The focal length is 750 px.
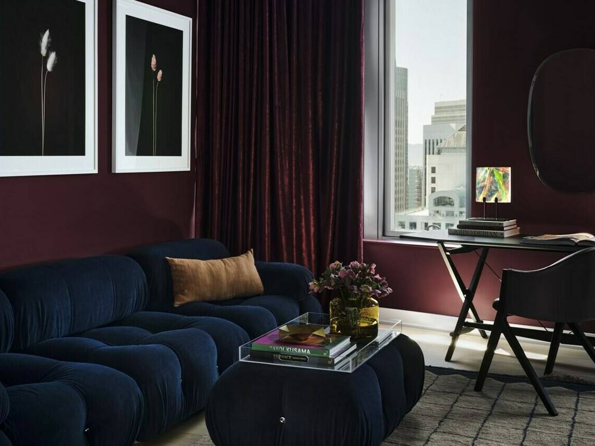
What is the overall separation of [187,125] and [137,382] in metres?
2.63

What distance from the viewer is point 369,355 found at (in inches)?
123

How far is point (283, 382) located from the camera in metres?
2.83

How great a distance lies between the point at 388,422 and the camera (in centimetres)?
299

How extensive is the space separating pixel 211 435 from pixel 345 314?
2.70 ft

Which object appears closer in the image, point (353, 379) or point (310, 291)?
point (353, 379)

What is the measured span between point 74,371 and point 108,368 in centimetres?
14

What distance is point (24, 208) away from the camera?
3837mm

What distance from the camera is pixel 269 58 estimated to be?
5304mm

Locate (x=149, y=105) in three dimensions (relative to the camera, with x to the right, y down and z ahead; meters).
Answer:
(-0.95, -0.76, 4.81)

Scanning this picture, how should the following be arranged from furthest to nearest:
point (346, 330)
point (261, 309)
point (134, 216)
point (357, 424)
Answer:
point (134, 216)
point (261, 309)
point (346, 330)
point (357, 424)

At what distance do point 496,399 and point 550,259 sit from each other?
135 cm

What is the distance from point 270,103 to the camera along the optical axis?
5.35 metres

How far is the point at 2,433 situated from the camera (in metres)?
2.43

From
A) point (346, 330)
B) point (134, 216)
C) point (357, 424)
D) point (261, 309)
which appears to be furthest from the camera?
point (134, 216)

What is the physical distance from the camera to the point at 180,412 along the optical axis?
126 inches

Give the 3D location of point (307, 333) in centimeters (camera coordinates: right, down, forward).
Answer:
(4, 46, 310)

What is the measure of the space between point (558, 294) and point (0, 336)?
2.54 m

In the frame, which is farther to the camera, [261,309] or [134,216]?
[134,216]

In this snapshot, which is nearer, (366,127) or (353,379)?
(353,379)

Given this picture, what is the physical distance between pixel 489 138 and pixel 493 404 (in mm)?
1921

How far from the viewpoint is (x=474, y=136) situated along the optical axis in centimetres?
493

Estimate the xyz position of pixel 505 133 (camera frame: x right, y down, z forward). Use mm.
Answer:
(1349, -578, 4813)
